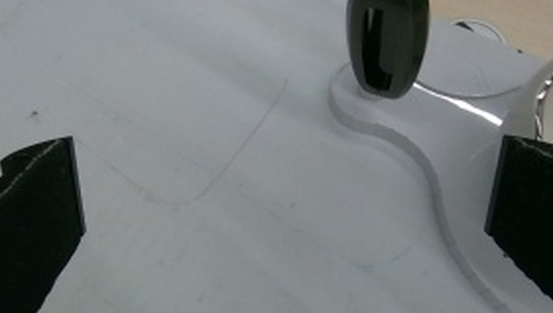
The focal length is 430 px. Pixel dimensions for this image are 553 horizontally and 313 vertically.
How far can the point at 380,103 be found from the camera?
304 mm

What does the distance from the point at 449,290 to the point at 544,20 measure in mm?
245

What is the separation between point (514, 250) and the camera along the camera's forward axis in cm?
9.3

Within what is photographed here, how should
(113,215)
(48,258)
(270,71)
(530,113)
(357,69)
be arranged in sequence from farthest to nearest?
(270,71), (113,215), (357,69), (530,113), (48,258)

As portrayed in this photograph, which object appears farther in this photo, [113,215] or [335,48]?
[335,48]

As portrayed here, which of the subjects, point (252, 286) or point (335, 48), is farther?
point (335, 48)

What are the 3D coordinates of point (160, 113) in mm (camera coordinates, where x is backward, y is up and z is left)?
(-328, 34, 91)

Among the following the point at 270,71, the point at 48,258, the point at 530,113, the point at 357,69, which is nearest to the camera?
the point at 48,258

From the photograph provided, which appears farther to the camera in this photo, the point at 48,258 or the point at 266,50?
the point at 266,50

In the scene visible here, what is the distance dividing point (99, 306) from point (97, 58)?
0.206 m

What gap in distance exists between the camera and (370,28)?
23.1cm

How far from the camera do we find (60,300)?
271mm

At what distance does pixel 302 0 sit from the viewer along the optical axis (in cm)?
36.7

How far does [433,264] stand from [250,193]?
0.122m

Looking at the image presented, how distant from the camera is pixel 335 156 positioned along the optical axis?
0.304 metres

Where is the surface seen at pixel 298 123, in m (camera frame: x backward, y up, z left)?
(-0.317, 0.025, -0.015)

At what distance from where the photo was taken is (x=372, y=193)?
29.1cm

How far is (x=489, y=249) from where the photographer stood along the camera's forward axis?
0.259 m

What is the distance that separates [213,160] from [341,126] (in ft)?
0.313

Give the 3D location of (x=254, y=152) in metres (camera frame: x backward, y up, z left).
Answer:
(-0.309, 0.003, 0.016)

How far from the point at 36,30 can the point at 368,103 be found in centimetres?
30.9

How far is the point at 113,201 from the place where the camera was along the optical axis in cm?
29.9

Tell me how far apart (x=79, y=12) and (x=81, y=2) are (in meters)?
0.012
